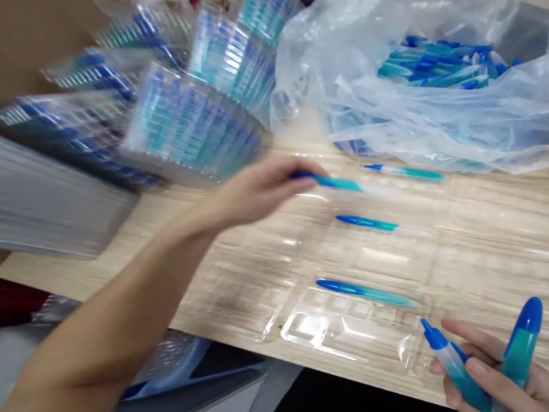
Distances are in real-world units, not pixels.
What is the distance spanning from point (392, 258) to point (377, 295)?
6.5cm

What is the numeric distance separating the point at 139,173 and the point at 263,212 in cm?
30.3

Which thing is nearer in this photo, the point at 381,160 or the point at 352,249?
the point at 352,249

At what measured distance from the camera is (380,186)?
34.0 centimetres

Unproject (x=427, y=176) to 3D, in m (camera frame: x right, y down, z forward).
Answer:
(0.208, -0.061, 0.318)

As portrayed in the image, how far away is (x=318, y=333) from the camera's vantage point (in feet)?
0.81

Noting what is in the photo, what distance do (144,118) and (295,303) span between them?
326 millimetres

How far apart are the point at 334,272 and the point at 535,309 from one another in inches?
8.46

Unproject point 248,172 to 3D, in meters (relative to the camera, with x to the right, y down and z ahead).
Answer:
(-0.019, -0.037, 0.243)

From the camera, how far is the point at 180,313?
1.155 feet

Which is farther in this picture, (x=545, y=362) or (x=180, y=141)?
(x=180, y=141)

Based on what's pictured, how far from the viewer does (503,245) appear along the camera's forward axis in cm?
22.3

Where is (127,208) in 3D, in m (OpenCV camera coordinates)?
(-0.220, 0.013, 0.525)

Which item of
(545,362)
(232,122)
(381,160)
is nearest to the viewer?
(545,362)

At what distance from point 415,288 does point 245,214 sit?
8.38 inches

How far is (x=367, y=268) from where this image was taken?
0.934 feet

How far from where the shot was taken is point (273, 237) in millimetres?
378

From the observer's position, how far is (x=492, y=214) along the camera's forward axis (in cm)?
24.7

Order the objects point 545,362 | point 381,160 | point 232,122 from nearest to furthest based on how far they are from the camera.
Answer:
point 545,362 → point 381,160 → point 232,122

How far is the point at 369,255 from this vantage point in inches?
11.55

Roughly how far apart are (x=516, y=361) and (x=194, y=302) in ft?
1.17

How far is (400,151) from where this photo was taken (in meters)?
0.29

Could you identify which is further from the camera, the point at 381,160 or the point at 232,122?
the point at 232,122
